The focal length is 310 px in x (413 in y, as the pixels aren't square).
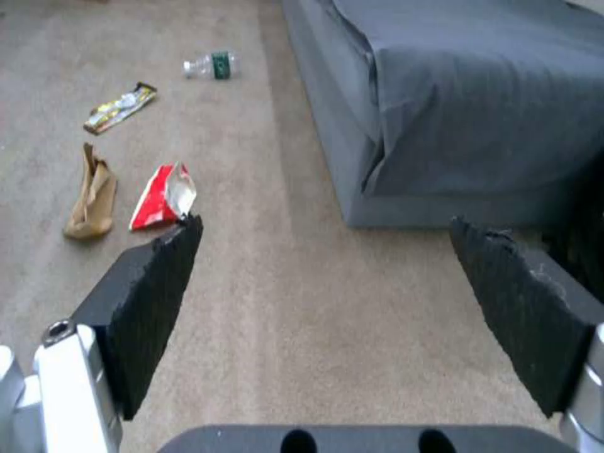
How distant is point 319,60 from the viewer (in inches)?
31.95

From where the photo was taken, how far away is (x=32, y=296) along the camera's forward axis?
48.1 cm

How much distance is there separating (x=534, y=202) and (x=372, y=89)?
44.1 cm

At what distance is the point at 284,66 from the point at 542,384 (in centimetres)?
118.4

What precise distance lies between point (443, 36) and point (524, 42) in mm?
183

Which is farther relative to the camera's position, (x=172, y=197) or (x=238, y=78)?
(x=238, y=78)

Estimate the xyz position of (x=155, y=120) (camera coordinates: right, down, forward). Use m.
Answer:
(-0.402, -0.216, 0.826)

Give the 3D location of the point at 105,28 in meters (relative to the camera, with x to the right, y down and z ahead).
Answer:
(-0.764, -0.572, 1.165)

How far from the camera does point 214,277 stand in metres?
0.546

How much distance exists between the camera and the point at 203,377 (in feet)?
1.446

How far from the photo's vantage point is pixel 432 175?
543 millimetres

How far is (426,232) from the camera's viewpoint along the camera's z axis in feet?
2.237

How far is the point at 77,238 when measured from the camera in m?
0.559

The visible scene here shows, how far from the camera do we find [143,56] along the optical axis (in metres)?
1.057

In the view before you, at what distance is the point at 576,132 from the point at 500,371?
13.96 inches

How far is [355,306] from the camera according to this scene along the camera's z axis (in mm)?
546

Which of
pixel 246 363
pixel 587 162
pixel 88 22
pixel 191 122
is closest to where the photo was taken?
pixel 246 363

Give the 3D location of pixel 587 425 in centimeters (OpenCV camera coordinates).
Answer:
(6.7, 3.5, 7.2)

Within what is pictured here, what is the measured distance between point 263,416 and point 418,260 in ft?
1.271

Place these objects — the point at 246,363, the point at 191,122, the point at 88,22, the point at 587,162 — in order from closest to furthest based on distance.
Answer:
the point at 246,363
the point at 587,162
the point at 191,122
the point at 88,22

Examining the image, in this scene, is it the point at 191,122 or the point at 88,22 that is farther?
the point at 88,22

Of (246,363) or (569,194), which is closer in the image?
(246,363)

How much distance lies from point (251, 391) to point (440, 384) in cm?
29.4
